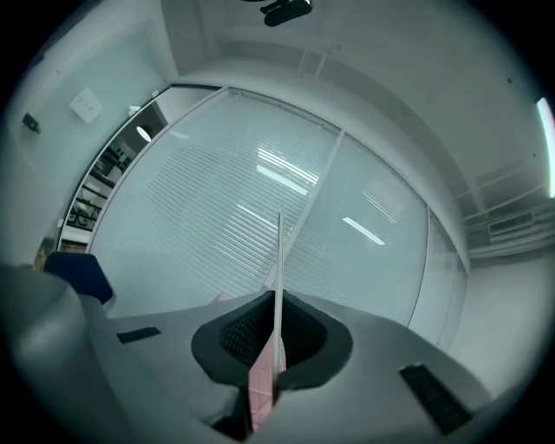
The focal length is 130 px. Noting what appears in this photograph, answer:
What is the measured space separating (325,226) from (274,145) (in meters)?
0.58

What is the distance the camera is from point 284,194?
664 mm

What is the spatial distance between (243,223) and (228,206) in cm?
10.9

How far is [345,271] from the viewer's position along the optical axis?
0.60m

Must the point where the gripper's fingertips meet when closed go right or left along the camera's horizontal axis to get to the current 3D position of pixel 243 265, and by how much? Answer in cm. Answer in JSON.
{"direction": "left", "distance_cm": 14.3}

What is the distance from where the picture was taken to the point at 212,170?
0.64 meters

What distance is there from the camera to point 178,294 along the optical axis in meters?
0.45

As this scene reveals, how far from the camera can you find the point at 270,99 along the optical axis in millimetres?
877

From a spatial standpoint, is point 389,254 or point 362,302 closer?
point 362,302

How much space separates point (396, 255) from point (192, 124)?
5.480 ft

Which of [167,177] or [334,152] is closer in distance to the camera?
[167,177]

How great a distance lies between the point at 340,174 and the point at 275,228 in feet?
1.81

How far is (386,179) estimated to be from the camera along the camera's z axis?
2.809ft

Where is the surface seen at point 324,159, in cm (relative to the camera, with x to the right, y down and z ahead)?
(30.6, -39.3, 78.4)

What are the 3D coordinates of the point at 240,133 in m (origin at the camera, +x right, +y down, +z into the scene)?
(-0.239, -0.555, 0.737)

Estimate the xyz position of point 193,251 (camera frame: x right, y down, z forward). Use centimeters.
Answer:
(-37.3, 14.1, 51.5)

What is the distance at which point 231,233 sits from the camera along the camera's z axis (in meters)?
0.57

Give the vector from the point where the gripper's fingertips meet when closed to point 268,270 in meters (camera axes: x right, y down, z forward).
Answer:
(-0.034, 0.170, 0.444)

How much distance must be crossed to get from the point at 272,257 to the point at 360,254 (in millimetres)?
480

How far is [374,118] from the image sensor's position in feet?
3.74

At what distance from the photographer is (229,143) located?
0.70 metres

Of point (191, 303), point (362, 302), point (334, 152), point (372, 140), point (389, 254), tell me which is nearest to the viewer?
point (191, 303)

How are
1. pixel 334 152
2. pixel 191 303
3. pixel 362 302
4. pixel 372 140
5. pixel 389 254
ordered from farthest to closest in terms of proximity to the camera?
pixel 372 140 > pixel 334 152 > pixel 389 254 > pixel 362 302 > pixel 191 303

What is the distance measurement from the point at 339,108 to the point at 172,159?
1535mm

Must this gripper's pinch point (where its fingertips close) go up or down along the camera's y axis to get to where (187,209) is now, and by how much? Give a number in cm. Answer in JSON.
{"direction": "up", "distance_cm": 10.5}

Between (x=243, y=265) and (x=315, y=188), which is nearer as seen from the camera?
(x=243, y=265)

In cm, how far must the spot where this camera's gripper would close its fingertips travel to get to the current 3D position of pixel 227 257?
49.4
